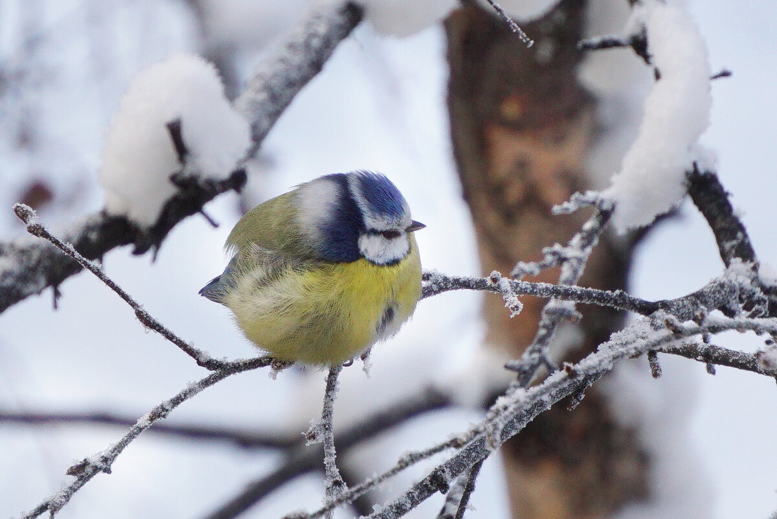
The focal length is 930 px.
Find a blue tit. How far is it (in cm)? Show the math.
Position in the image: (322, 269)
Endpoints: (236, 319), (411, 219)
Span in pixels = sqrt((411 - 236)^2 + (319 - 219)^2) = 202 px
Actual span: about 7.5 cm
Distance from the camera = focal length * actual span / span in pixels = 930 * 7.5 / 202 = 34.5 cm
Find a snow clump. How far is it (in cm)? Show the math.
Position in the image: (154, 143)
Endpoints: (110, 213), (216, 71)
Span in pixels = sqrt((216 - 110)^2 + (213 - 71)^2) = 177 px
Actual span: about 6.8 cm
Distance from the camera = focal length * actual span / span in pixels = 930 * 6.8 / 177 = 35.7 cm
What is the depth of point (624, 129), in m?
0.466
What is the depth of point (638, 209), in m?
0.342
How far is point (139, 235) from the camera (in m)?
0.360
